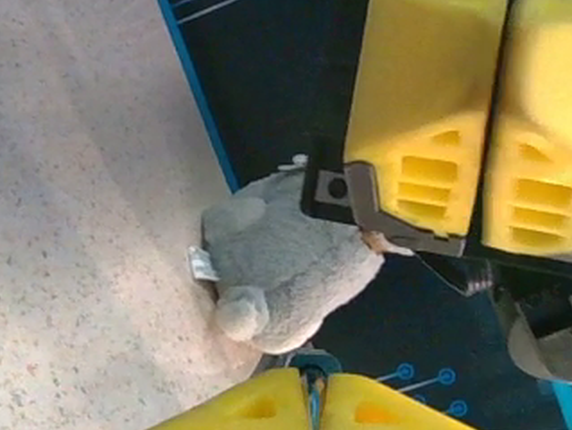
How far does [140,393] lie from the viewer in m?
0.391

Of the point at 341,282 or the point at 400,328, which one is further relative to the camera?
the point at 400,328

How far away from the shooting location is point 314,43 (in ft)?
2.315

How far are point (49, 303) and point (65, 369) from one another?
1.26 inches

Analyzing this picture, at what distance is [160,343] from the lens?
0.434 metres

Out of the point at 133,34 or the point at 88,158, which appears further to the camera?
the point at 133,34

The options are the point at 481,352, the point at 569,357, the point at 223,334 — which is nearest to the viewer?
the point at 569,357

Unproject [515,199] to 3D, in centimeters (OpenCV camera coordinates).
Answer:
(4.2, -0.3, 12.6)

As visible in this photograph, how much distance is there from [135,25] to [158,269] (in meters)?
0.229

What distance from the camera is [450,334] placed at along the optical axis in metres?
0.721

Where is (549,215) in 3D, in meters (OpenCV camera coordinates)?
(0.050, 0.000, 0.131)

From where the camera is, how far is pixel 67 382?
33.1 centimetres

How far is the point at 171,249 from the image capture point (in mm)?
496

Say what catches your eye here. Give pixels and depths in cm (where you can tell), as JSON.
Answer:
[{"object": "grey plush toy", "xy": [278, 271], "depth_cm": 52.6}, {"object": "key", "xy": [314, 361]}]

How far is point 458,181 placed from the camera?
12.5 centimetres

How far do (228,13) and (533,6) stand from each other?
0.640m

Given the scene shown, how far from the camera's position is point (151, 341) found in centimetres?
42.2

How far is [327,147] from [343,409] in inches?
4.63
